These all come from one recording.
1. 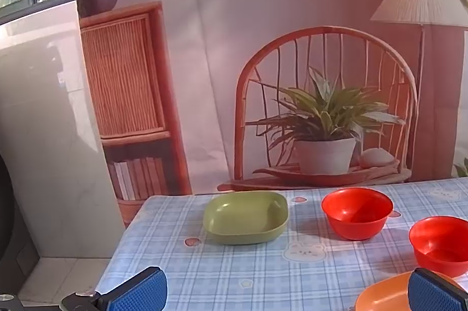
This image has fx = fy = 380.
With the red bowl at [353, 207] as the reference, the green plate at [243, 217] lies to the left in the picture.
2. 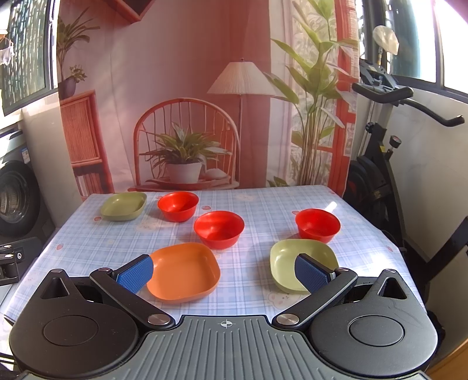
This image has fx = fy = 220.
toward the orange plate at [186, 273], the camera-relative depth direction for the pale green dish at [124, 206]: closer
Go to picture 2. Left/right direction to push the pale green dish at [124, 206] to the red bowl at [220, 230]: right.
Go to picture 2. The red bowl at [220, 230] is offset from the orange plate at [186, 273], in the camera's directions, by 7.0 cm right, 8.0 cm up and 12.4 cm forward.
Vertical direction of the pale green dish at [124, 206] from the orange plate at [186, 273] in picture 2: up
